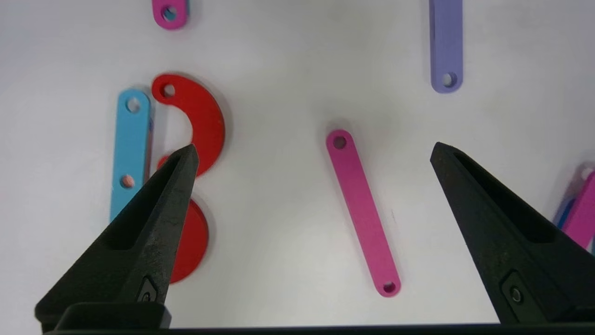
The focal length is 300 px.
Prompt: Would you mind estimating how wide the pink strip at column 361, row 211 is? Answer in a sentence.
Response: To fit around the pink strip at column 361, row 211, the fingers should spread 1.9 cm.

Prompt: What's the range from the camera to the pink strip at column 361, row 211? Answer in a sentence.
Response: The pink strip at column 361, row 211 has a depth from the camera of 20.7 cm.

